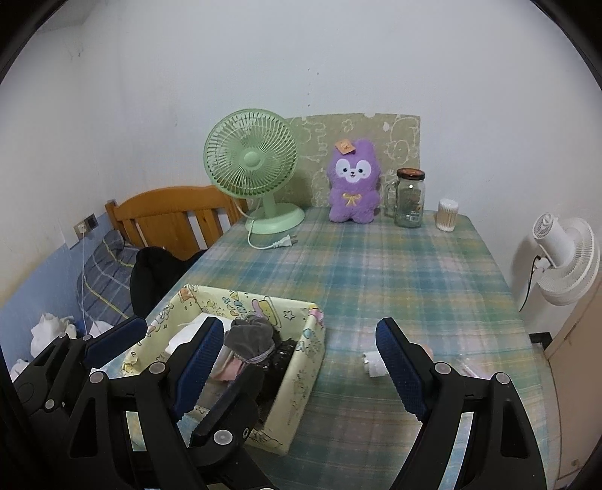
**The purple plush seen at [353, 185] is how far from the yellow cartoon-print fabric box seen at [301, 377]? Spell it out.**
forty-eight centimetres

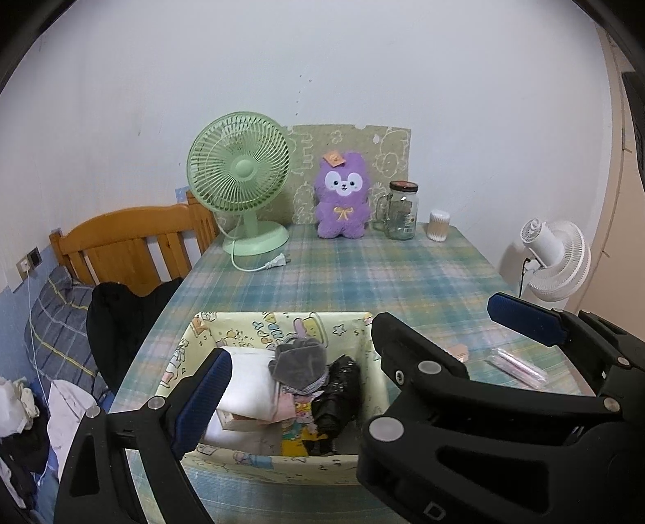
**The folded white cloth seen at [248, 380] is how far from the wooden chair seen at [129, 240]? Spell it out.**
eighty-two centimetres

